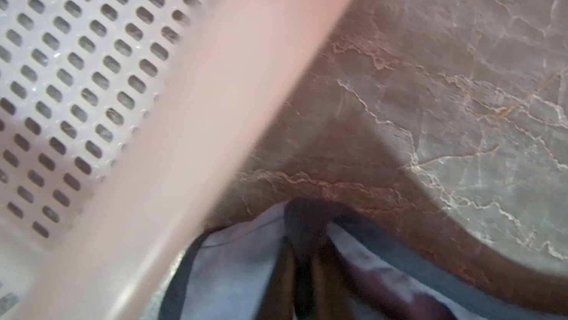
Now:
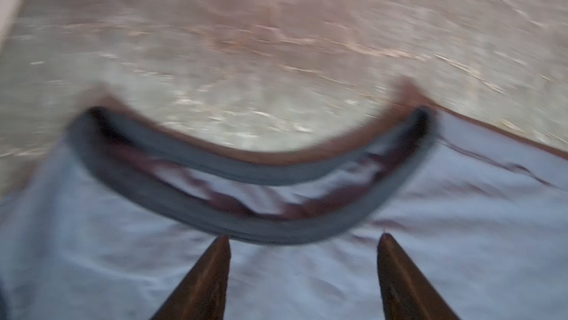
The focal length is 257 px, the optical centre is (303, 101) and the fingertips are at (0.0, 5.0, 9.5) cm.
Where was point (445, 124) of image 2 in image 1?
out of view
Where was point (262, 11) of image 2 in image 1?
[547, 78]
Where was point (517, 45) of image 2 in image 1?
out of view
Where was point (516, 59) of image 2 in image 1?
out of view
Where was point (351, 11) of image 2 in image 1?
out of view
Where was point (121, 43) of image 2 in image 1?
[362, 74]
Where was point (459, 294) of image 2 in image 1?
out of view
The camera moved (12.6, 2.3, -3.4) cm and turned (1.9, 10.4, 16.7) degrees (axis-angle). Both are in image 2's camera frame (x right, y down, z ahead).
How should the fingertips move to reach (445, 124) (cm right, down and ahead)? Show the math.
In image 1: out of view, so can't triangulate
Depth ~ 21.3 cm
Right of the camera = (x - centre x) * depth / focal length = (445 - 303) * 21.3 / 257 = 11.8 cm
Down from the camera = (y - centre y) * depth / focal length = (124 - 101) * 21.3 / 257 = 1.9 cm
From the fingertips = (right, down, depth) - fingertips = (11.8, 1.9, 21.3) - (0.0, 5.0, 9.5) = (11.8, -3.1, 11.8) cm
If I closed now, would that point be between the fingertips? no
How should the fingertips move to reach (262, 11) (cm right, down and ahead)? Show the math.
In image 1: (547, 78)
Lens distortion: small
Without the rotation = (547, 78) rotated by (-1.9, -10.4, -16.7) degrees = (457, 35)
Disparity in x = 457 - 262 = 195 px
Pixels from centre = 457 - 303 = 154 px
Depth = (focal length * move right - pixels from centre * move ahead) / disparity = (257 * 12.6 - 154 * (-3.4)) / 195 = (3238.2 - (-523.6)) / 195 = 3761.8 / 195 = 19.3 cm
Right of the camera ~ -3.1 cm
Down from the camera ~ -6.4 cm
From the fingertips = (right, down, depth) - fingertips = (-3.1, -6.4, 19.3) - (0.0, 5.0, 9.5) = (-3.1, -11.4, 9.8) cm
If I closed now, would that point be between the fingertips? no
